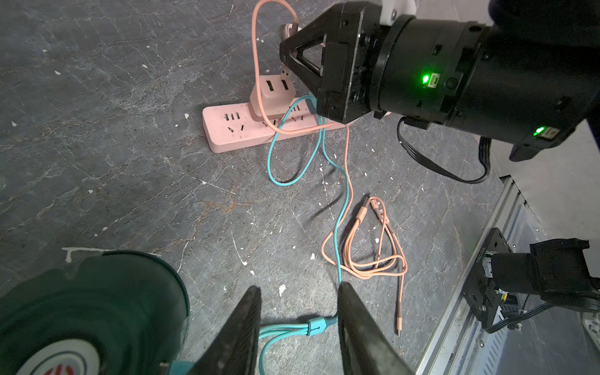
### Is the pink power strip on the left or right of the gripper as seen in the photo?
left

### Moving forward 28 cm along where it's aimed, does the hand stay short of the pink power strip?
No

